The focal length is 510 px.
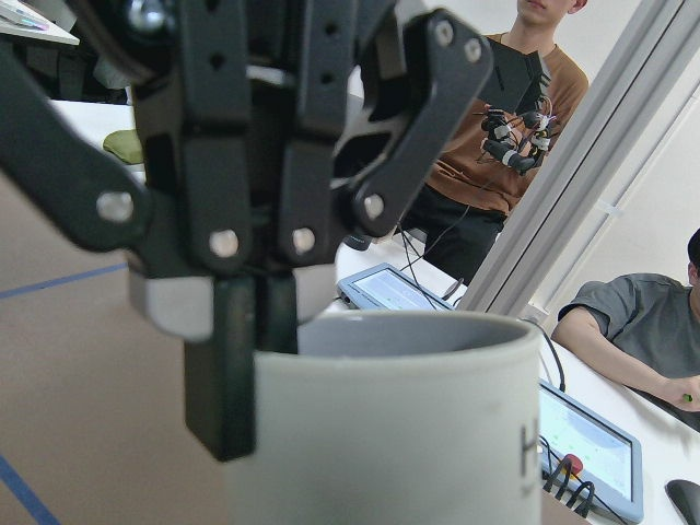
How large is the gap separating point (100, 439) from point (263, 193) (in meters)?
0.396

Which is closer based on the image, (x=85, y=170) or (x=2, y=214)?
(x=85, y=170)

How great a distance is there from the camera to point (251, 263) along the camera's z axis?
121mm

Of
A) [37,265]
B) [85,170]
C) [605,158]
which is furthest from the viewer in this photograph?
[37,265]

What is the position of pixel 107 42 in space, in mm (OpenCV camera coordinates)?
(-49, -44, 101)

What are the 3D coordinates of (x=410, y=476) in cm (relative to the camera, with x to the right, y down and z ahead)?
(1.3, 4.7, 11.1)

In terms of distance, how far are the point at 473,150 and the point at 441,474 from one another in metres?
1.570

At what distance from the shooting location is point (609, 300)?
129.2cm

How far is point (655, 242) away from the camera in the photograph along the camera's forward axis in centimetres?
218.5

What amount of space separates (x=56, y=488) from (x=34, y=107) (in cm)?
38.3

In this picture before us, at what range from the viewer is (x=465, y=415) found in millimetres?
114

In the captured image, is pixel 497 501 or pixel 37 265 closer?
pixel 497 501

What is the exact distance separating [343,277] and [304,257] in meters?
0.963

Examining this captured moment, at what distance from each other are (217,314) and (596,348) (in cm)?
124.5

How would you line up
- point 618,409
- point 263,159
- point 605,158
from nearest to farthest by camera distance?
point 263,159
point 605,158
point 618,409

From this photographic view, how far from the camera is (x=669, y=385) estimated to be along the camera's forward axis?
1080mm

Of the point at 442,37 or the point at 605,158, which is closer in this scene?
the point at 442,37

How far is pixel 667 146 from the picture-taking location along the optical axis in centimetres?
207.1

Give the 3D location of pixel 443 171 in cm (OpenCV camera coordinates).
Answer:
(29.1, -28.3, 159.6)

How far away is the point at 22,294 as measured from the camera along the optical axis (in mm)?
530

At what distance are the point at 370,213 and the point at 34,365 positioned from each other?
0.456m

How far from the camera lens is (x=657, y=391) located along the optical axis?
3.580 feet

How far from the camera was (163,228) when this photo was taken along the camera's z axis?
0.350 feet
